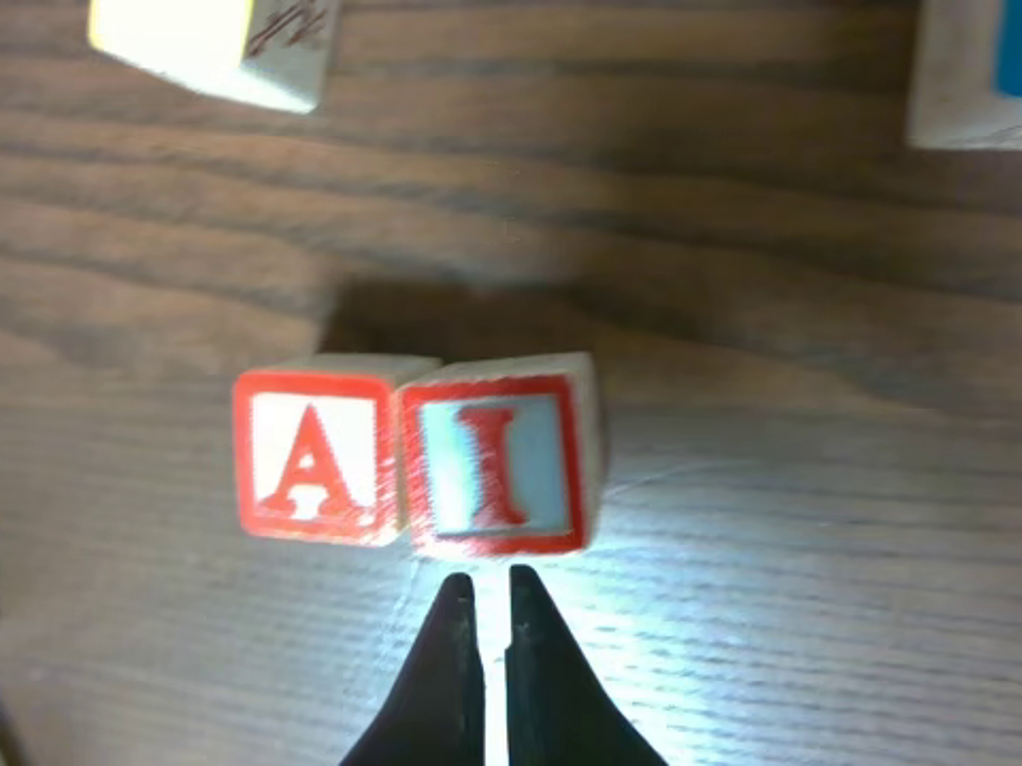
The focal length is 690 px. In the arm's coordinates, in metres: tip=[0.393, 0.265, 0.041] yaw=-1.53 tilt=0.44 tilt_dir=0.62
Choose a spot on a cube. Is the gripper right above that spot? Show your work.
Cube: pixel (309, 458)
Spot straight below the gripper: (531, 534)
Error right in the image ≈ -0.033 m
Error up in the image ≈ 0.019 m
Image right, in the arm's axes = (cos(yaw), sin(yaw)) = (cos(-1.53), sin(-1.53)) = (0.041, -0.999)
Image up, in the arm's axes = (-sin(yaw), cos(yaw)) = (0.999, 0.041)
Move = error right × image right + error up × image up = -0.033 × (0.041, -0.999) + 0.019 × (0.999, 0.041) = (0.018, 0.034) m
Target = tip + move = (0.393, 0.265) + (0.018, 0.034) = (0.411, 0.299) m
Distance to move = √(0.018² + 0.034²) = 0.038 m
Lined up (within 0.02 m)? 0.038 ≥ 0.02, so no
